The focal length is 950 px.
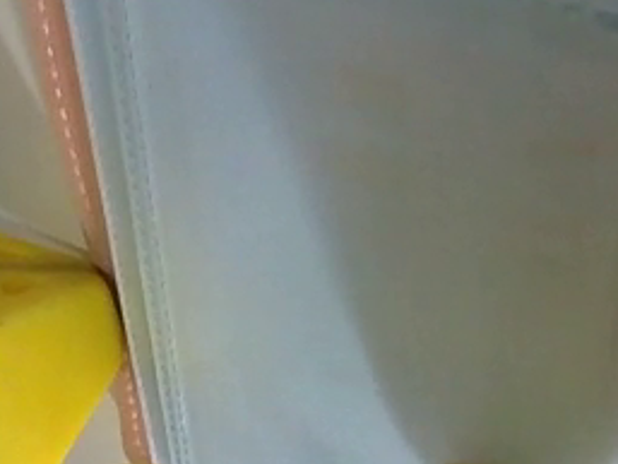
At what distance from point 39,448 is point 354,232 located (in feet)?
0.206

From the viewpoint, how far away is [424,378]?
0.090 metres

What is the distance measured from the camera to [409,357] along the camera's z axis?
0.295 feet

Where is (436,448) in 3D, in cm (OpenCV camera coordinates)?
(1.2, 2.1, 9.4)

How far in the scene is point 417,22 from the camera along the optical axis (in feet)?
0.239

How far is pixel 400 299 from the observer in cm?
8.7

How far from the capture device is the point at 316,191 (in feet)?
0.287

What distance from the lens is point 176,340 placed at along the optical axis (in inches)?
4.49

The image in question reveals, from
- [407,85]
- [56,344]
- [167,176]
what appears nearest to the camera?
[407,85]

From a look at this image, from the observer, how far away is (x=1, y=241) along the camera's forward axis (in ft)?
0.452

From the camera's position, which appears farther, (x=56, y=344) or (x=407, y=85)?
(x=56, y=344)

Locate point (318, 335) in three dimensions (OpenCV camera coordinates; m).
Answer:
(0.001, 0.010, 0.097)

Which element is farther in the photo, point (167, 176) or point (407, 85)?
point (167, 176)

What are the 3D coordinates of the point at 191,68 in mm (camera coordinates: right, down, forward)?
(-11, -16, 90)

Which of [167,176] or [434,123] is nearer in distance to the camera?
[434,123]

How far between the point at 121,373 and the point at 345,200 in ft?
0.232

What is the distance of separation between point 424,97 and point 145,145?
3.7 centimetres

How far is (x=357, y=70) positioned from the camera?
3.08 inches

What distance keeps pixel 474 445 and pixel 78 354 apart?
63 mm

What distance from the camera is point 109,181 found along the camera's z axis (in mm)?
110

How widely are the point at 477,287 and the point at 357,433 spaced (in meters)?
0.027

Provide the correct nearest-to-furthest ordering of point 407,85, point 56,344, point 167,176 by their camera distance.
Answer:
1. point 407,85
2. point 167,176
3. point 56,344
